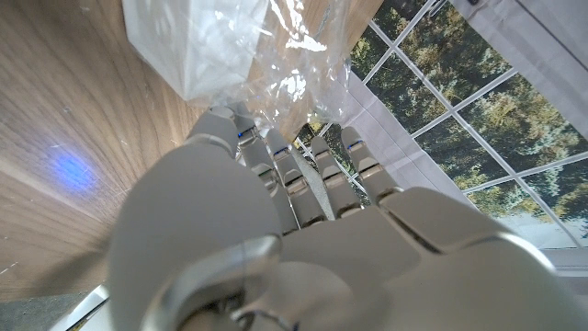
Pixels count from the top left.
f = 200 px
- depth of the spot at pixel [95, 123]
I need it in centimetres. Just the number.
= 15.1
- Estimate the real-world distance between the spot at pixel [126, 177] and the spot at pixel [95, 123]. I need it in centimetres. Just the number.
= 8.9
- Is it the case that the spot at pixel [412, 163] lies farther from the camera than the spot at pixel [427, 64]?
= Yes
